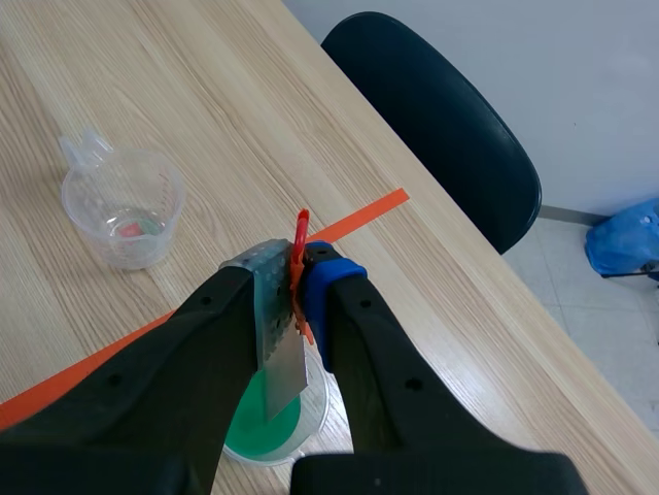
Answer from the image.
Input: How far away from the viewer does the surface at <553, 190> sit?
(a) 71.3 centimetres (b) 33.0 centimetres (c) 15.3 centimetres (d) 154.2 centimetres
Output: d
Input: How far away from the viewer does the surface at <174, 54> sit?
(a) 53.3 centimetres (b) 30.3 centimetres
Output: a
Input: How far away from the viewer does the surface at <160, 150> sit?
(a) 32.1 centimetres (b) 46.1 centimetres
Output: b
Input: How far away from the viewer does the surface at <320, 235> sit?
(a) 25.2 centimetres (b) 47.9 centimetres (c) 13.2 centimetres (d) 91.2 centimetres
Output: b
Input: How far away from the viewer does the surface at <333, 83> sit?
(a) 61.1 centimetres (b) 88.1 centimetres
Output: a
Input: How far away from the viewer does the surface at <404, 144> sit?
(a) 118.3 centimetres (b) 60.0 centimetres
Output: b
